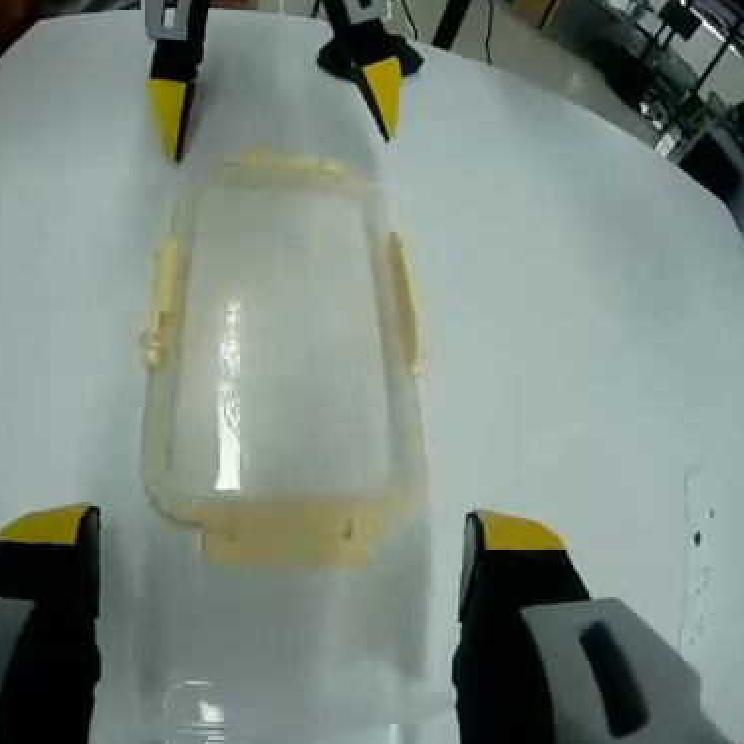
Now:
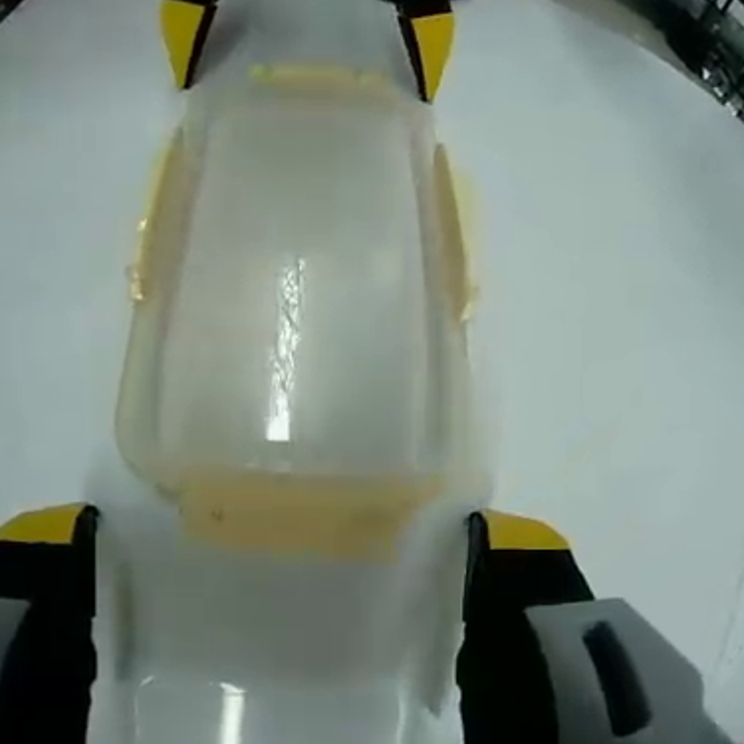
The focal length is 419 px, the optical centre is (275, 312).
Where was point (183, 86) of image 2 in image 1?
[173, 158]
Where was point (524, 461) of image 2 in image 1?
[471, 480]
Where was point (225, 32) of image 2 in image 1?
[202, 102]
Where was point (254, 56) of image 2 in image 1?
[232, 131]
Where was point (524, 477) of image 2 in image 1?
[472, 493]
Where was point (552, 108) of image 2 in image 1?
[492, 177]
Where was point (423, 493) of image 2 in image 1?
[391, 509]
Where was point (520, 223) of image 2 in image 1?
[461, 285]
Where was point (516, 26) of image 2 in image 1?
[463, 97]
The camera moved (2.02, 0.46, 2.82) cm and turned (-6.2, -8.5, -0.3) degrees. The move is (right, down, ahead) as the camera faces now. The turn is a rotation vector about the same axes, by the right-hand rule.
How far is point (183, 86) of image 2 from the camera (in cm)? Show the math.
Same point in image 1: (173, 158)
Lens distortion: too large to triangulate
Depth by eye ≈ 18.5 cm
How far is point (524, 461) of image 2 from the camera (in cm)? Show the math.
Same point in image 1: (471, 480)
Lens distortion: too large to triangulate
Depth by eye ≈ 12.3 cm
